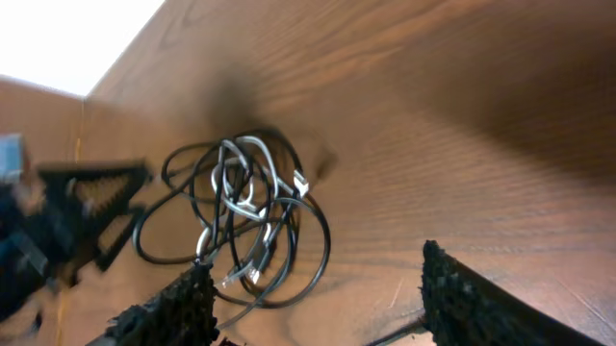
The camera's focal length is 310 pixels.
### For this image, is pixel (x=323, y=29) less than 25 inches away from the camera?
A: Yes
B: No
A

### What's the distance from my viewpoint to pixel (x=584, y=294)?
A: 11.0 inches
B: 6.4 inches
B

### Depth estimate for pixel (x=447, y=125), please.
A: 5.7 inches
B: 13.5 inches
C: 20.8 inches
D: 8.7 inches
D

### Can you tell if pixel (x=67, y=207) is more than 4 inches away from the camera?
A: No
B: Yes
B

